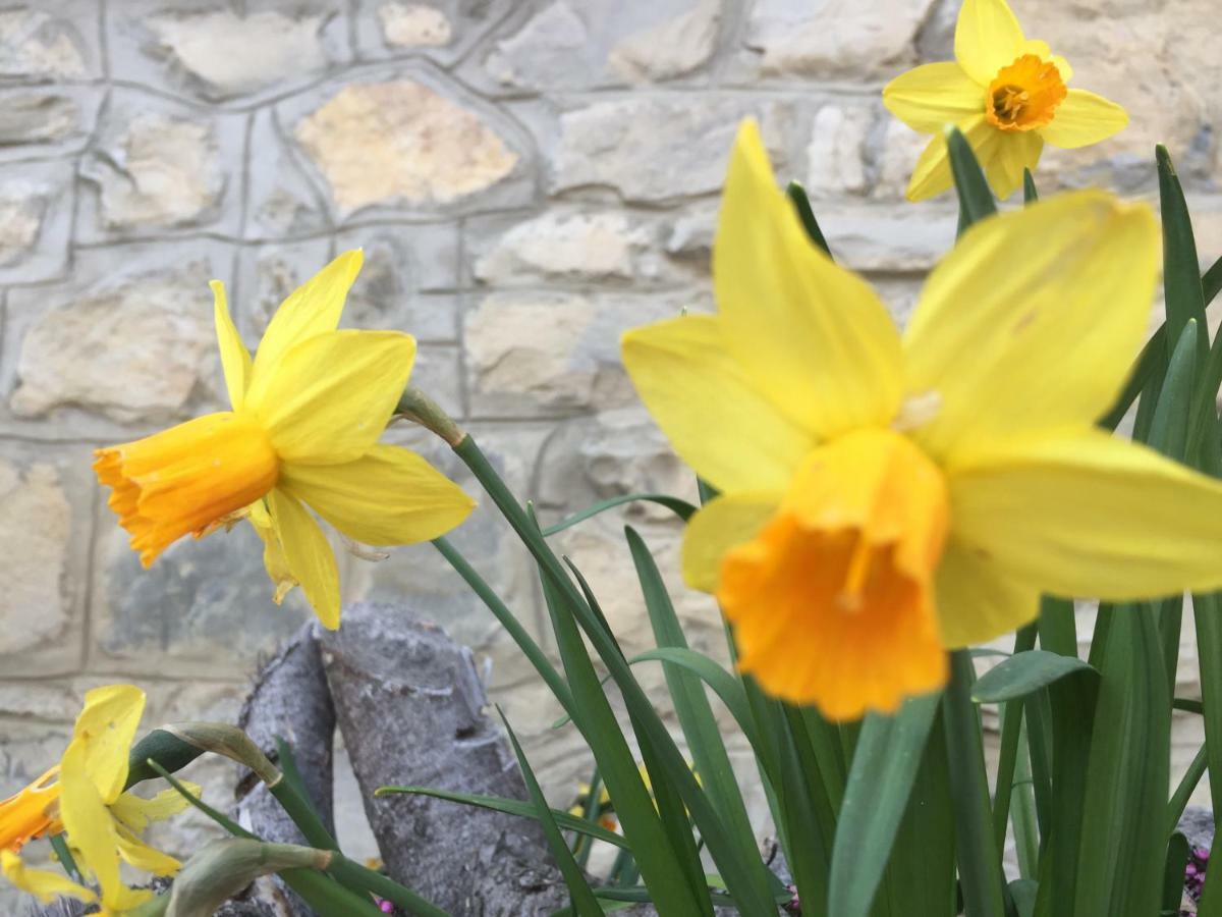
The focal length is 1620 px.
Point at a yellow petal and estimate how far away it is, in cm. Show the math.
Pixel: (798, 310)
Endpoints: (734, 143), (859, 424)
Apparent size = sqrt((859 - 734)^2 + (424 - 143)^2) = 308 px
Actual size: about 3.7 cm
Depth = focal length * actual size / apparent size = 1620 * 3.7 / 308 = 19.5 cm
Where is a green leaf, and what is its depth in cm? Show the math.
Pixel: (692, 703)
Endpoints: (629, 527), (762, 867)
Apparent size = sqrt((762 - 629)^2 + (867 - 527)^2) = 365 px
Actual size: about 7.0 cm
Depth = focal length * actual size / apparent size = 1620 * 7.0 / 365 = 31.1 cm
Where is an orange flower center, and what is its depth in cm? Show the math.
Pixel: (844, 579)
Endpoints: (813, 701), (884, 429)
Apparent size = sqrt((884 - 813)^2 + (701 - 429)^2) = 281 px
Actual size: about 3.3 cm
Depth = focal length * actual size / apparent size = 1620 * 3.3 / 281 = 19.0 cm
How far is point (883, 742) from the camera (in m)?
0.222
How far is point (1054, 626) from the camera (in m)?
0.274
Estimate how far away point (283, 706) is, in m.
0.420
